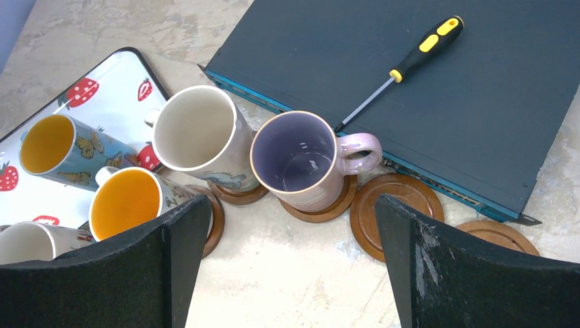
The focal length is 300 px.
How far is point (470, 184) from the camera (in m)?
0.318
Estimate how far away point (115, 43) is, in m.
0.571
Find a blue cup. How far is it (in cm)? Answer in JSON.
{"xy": [55, 150], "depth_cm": 40.1}
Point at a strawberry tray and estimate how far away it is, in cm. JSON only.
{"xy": [109, 99], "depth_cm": 52.5}
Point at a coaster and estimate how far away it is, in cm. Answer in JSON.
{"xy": [397, 184], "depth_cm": 36.6}
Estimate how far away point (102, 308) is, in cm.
6.7
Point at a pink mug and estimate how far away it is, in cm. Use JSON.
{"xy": [301, 163], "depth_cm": 39.2}
